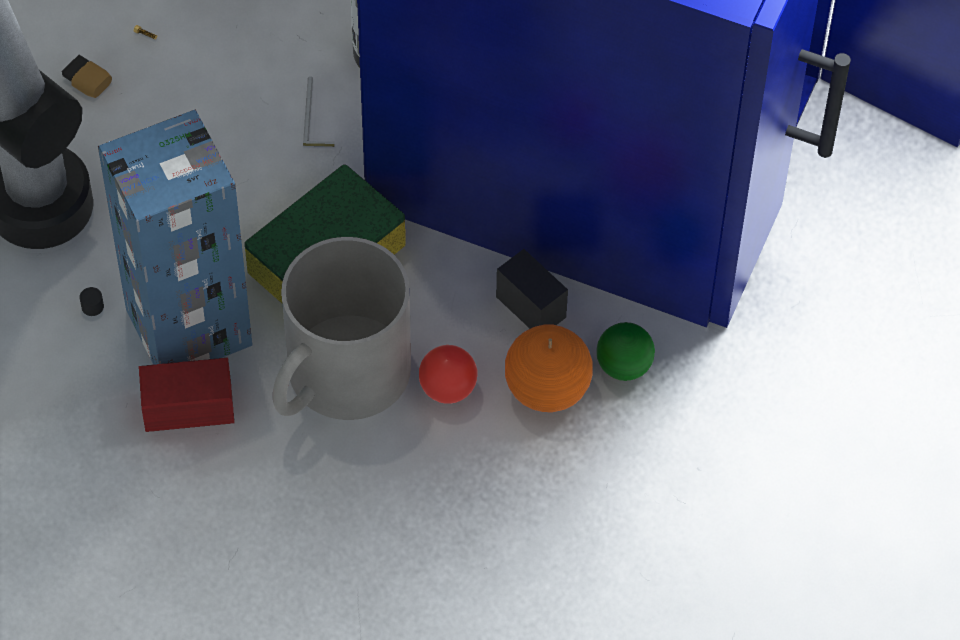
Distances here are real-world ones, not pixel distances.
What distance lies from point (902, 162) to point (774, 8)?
41.1 centimetres

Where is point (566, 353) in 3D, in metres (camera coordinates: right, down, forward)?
(0.062, 0.024, 2.078)

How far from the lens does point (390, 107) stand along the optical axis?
209.2 centimetres

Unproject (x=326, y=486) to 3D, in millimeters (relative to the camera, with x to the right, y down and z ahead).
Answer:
(-110, 120, 2084)

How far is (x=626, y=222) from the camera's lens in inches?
82.23

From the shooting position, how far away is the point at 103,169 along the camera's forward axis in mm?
1998

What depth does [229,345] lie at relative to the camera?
2130mm

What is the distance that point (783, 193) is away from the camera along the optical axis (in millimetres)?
2198

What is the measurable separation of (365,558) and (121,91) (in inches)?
17.90

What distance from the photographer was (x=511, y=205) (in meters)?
2.132

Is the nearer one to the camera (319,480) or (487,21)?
(487,21)

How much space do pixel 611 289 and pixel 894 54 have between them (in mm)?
283

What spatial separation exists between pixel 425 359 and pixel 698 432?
20.6 centimetres

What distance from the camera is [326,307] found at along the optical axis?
2139mm

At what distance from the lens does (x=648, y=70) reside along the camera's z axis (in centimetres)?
193.2

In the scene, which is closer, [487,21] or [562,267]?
[487,21]
